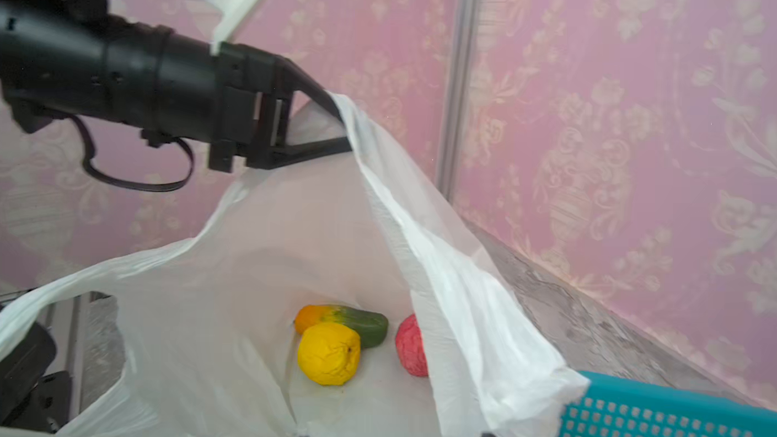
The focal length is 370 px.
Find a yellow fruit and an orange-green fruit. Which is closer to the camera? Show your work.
Yellow fruit: pixel (330, 346), depth ≈ 43.3 cm
Orange-green fruit: pixel (370, 324), depth ≈ 49.2 cm
Depths: 43.3 < 49.2
Closer: yellow fruit
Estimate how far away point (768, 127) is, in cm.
45.2
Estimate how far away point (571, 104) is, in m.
0.655
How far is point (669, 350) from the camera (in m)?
0.570
